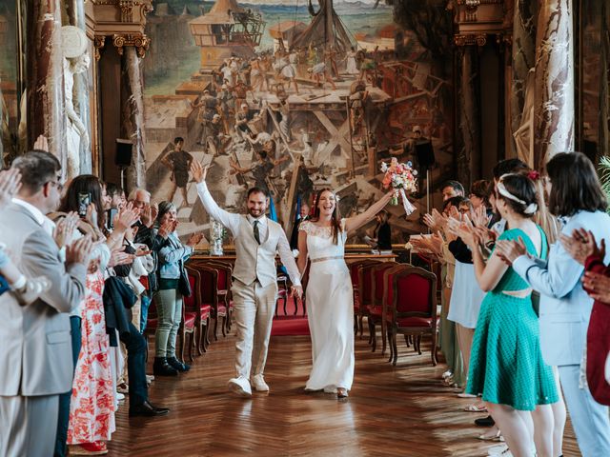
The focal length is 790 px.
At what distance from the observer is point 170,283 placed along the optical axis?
8.48 metres

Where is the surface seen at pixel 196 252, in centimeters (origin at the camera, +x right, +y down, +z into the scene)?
(-236, 53, 1733)

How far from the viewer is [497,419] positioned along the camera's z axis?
446 cm

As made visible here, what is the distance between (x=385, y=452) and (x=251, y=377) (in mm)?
2550

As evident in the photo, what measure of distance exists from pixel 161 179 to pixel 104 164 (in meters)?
1.31

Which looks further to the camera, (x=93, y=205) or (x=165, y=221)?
(x=165, y=221)

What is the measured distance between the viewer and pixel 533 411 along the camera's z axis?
14.7 ft

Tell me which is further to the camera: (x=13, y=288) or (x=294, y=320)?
(x=294, y=320)

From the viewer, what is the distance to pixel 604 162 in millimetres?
8242

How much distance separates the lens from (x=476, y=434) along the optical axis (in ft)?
19.7

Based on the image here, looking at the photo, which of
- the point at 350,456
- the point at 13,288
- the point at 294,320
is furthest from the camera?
the point at 294,320

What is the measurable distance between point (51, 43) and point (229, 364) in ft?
14.2

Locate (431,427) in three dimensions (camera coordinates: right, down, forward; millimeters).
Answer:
(993, 1562, 6242)

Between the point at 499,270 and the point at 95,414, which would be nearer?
the point at 499,270

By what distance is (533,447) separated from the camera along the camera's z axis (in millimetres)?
4594

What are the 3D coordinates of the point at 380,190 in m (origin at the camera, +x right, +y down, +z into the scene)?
(1.74, -0.86, 18.22)

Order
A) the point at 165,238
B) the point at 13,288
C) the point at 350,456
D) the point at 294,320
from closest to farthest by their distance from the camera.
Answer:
1. the point at 13,288
2. the point at 350,456
3. the point at 165,238
4. the point at 294,320

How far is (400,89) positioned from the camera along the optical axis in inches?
725

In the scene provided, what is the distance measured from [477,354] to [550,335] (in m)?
0.80

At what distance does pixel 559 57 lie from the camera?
9891mm

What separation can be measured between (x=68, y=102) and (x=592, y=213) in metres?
8.88

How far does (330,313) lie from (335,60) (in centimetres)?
1181

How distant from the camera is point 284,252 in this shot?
7.75 meters
